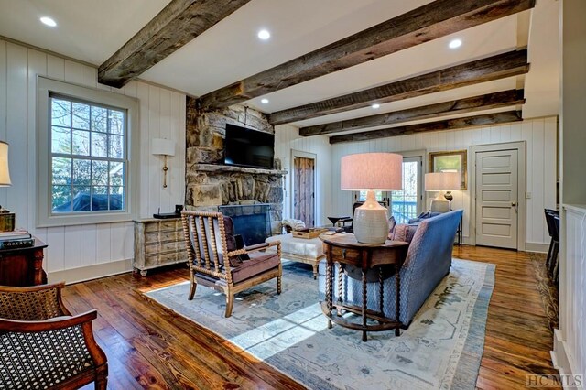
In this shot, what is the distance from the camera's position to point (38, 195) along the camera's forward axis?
10.4ft

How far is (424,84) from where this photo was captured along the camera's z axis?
3.81m

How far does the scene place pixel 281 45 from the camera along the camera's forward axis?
3084mm

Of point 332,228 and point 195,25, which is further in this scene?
point 332,228

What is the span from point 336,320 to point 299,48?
288 cm

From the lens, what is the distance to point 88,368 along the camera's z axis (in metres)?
1.16

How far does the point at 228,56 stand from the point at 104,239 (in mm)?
2944

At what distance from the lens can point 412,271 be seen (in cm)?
229

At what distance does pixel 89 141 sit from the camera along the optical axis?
365 centimetres

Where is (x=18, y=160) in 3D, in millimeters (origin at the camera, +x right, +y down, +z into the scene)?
(-3061, -383, 3051)

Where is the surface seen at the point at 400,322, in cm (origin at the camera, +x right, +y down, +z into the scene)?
(89, 105, 225)

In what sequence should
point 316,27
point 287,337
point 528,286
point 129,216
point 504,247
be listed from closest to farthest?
point 287,337, point 316,27, point 528,286, point 129,216, point 504,247

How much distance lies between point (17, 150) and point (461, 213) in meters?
5.39

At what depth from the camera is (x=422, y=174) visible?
664cm

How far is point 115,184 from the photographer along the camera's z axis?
3.92 metres

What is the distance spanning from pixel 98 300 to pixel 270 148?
3972mm

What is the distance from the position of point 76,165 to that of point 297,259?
313 centimetres

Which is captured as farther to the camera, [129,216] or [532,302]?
[129,216]

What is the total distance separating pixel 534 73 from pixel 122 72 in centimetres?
500

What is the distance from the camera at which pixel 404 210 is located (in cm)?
699

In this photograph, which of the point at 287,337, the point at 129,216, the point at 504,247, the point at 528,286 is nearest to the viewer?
the point at 287,337

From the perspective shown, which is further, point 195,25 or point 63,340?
point 195,25

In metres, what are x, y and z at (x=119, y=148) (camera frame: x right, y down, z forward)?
(-2.49, -0.66, 3.93)
